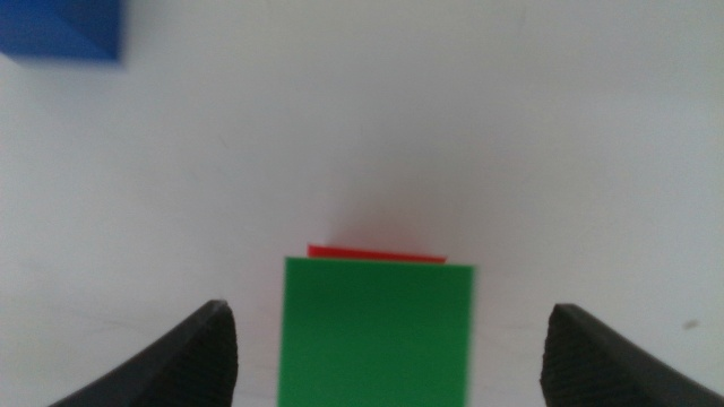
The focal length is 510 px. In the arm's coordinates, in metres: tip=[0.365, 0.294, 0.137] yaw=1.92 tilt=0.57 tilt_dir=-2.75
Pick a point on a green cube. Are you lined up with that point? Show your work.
Green cube: at (376, 327)
Where the gripper would land: (385, 340)
Gap right in the picture ≈ -0.003 m
Gap up in the picture ≈ 0.003 m
Picture right, in the arm's axes = (cos(yaw), sin(yaw)) = (cos(1.92), sin(1.92)) = (-0.342, 0.940)
Picture up, in the arm's axes = (-sin(yaw), cos(yaw)) = (-0.940, -0.342)
Move = gap right * picture right + gap up * picture up = -0.003 * (-0.342, 0.940) + 0.003 * (-0.940, -0.342) = (-0.002, -0.004) m
Target = tip + move = (0.365, 0.294) + (-0.002, -0.004) = (0.363, 0.290) m
Distance to move = sqrt((-0.002)^2 + (-0.004)^2) = 0.004 m
Lined up (within 0.02 m)? 0.004 < 0.02, so yes
